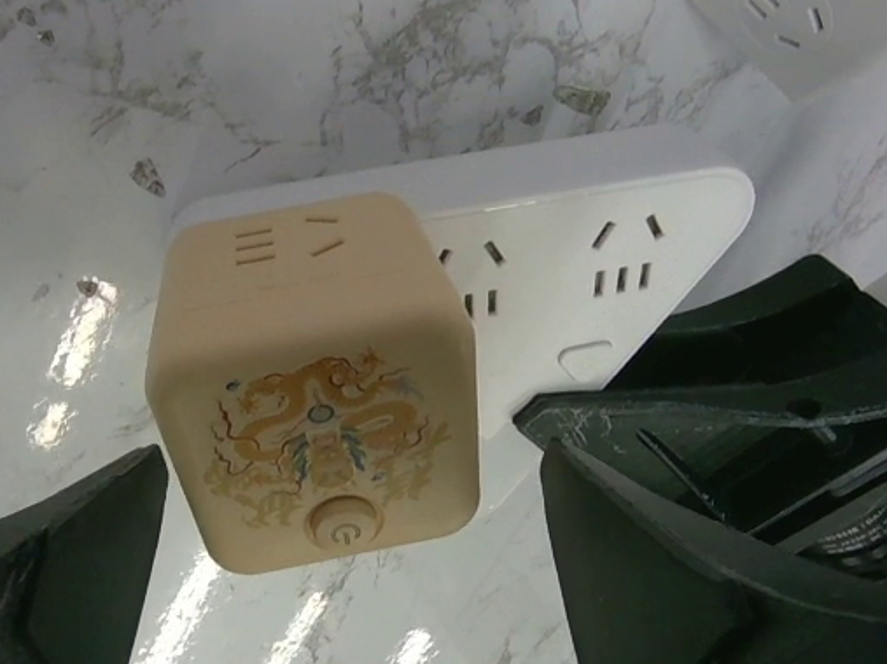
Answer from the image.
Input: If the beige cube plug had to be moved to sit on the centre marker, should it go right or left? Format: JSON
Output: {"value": "right"}
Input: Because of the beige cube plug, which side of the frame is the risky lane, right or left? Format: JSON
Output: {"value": "left"}
